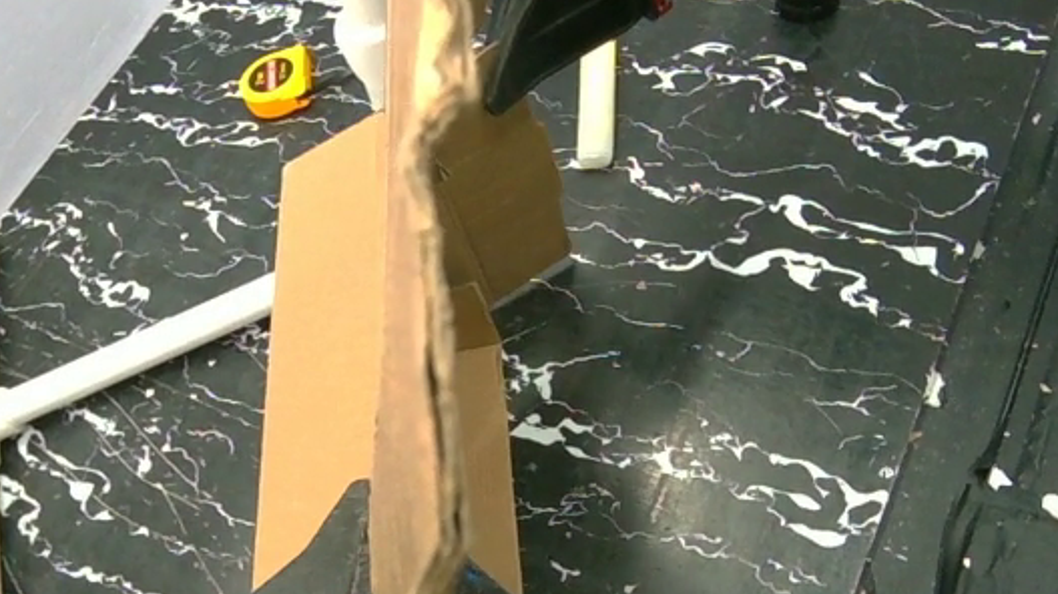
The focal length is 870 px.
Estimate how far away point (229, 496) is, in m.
0.55
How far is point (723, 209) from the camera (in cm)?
53.8
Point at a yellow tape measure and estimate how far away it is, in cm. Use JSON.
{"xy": [274, 85], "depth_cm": 69.5}
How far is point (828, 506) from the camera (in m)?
0.44
